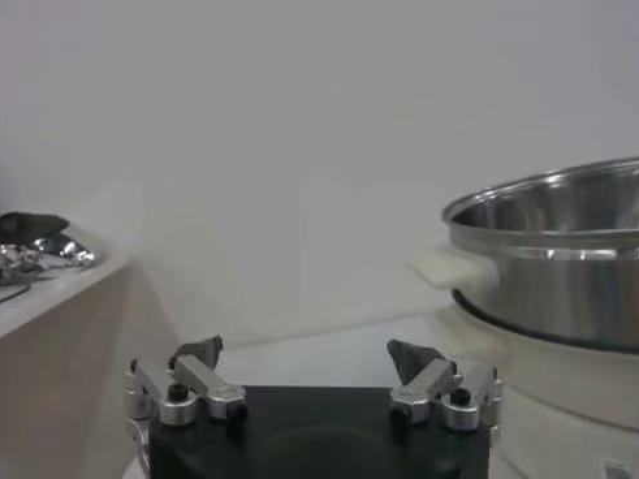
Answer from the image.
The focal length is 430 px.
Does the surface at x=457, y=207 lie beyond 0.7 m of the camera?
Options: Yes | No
No
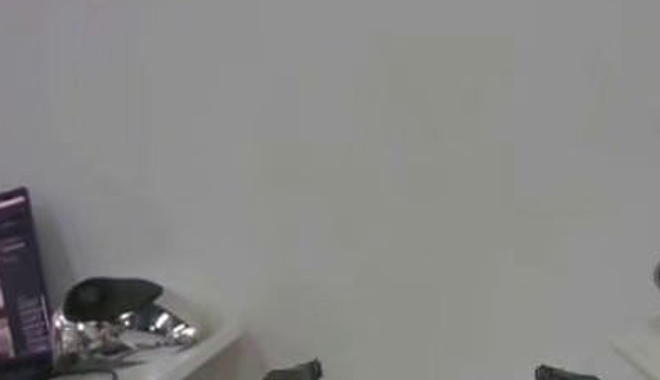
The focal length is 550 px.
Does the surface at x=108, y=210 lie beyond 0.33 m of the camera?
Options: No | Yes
Yes
